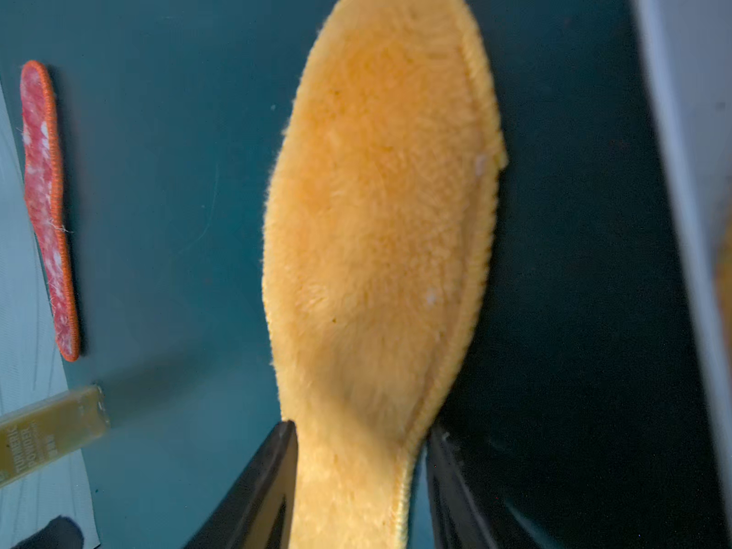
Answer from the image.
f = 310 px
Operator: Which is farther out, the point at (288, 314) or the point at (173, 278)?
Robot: The point at (173, 278)
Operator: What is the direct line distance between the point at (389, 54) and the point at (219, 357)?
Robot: Around 15.2 cm
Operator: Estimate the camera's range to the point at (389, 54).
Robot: Around 8.1 cm
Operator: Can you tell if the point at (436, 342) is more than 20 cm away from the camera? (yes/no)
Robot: No
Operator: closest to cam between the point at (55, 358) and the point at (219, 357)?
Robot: The point at (219, 357)
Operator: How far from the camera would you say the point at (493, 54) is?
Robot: Around 7.6 cm
